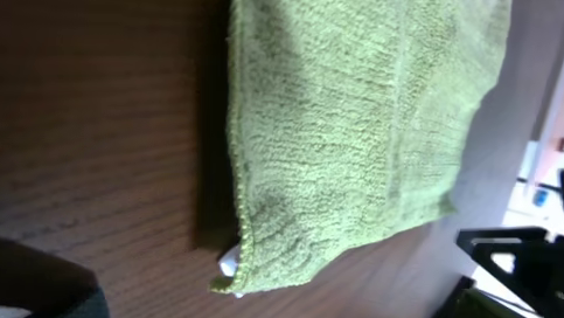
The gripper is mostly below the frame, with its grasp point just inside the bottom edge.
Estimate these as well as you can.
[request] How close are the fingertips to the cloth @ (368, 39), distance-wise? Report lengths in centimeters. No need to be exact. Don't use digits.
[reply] Twelve centimetres.
